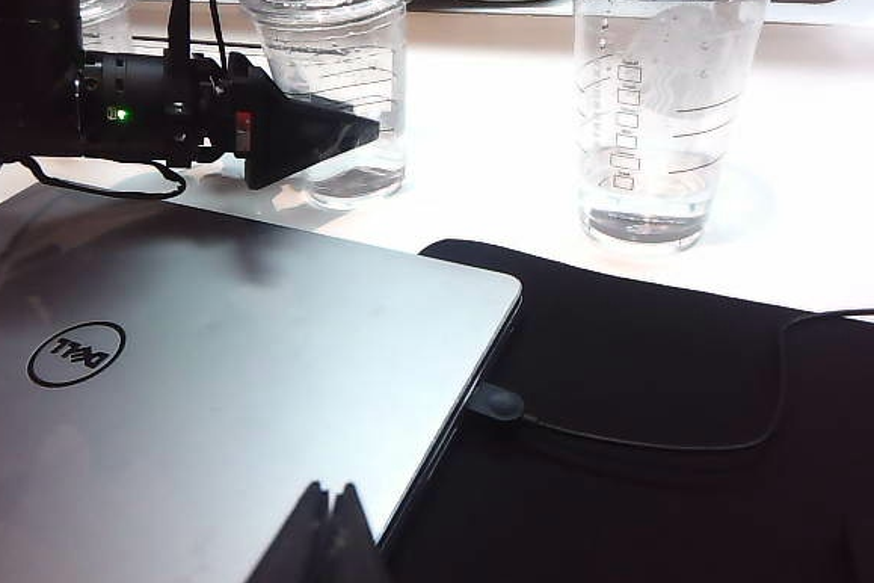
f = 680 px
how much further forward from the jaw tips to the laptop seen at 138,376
~5.8 in
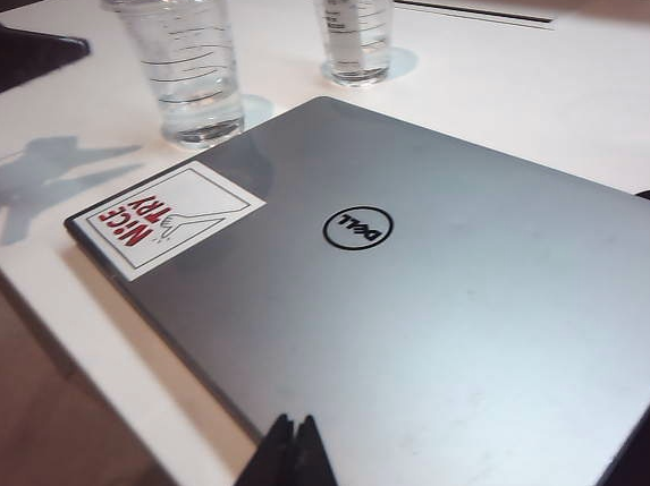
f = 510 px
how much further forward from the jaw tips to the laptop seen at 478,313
~4.7 in
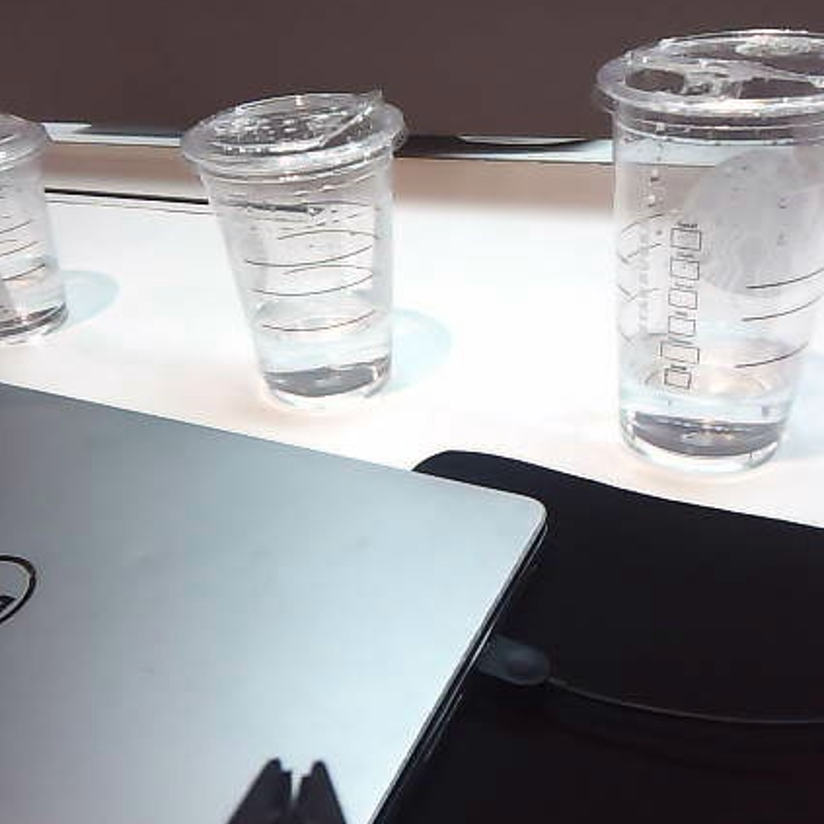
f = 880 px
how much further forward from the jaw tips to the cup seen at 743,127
~8.8 in
